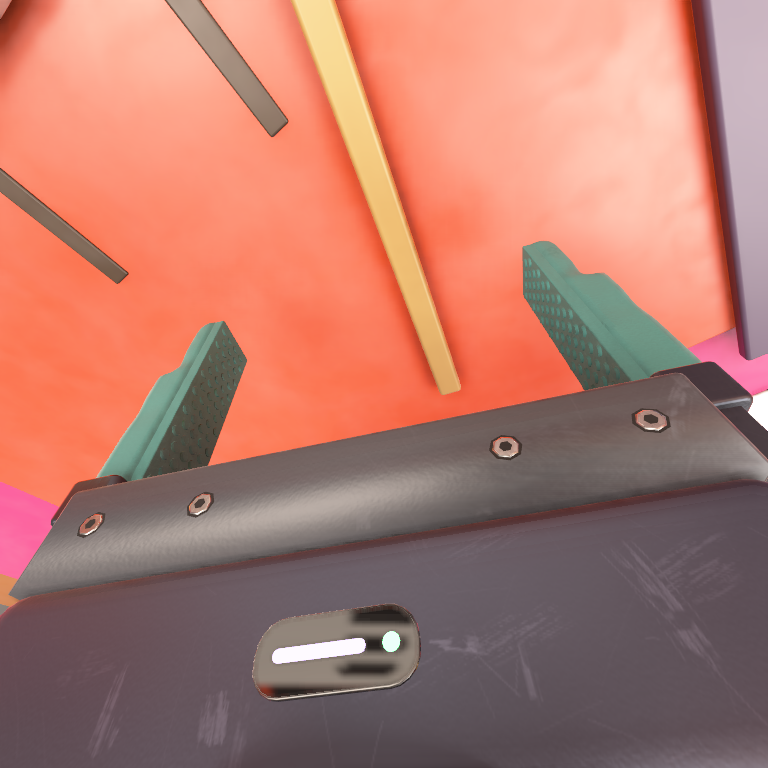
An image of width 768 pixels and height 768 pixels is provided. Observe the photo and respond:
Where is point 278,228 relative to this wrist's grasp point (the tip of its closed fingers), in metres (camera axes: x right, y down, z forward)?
(-0.040, -0.036, 0.016)

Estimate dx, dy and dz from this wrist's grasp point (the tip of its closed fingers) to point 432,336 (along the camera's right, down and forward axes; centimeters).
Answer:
(2.8, 0.6, 4.2)

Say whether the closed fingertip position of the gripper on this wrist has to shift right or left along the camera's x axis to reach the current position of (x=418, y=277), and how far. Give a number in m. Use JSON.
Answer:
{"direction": "right", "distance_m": 0.019}

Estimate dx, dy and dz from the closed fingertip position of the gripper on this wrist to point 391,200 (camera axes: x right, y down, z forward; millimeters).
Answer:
(7, -41, 1)

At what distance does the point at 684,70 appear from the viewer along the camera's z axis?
0.136 m

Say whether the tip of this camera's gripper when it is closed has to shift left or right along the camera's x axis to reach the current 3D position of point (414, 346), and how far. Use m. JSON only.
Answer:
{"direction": "right", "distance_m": 0.020}

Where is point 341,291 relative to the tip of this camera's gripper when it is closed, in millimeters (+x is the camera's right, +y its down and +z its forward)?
(-16, -15, 36)

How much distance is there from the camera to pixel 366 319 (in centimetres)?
19.6

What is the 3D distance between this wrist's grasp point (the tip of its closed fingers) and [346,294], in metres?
0.042

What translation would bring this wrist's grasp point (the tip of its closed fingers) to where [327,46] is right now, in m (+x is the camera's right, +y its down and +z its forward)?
(-0.013, -0.074, -0.028)

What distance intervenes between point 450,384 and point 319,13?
0.155 metres

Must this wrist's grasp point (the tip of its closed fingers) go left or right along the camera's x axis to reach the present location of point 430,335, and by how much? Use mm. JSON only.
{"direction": "right", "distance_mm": 27}

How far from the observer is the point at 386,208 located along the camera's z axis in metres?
0.153

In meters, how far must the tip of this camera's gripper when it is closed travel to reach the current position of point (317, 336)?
0.060

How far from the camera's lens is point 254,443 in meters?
0.253

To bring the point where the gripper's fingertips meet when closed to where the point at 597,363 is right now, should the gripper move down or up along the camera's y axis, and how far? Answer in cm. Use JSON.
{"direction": "down", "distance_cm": 2.4}

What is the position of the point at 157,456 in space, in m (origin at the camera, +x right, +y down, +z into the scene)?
(-0.058, 0.019, 0.101)

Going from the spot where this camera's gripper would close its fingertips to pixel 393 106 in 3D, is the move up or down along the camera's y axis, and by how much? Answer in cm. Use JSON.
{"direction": "up", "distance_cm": 6.9}
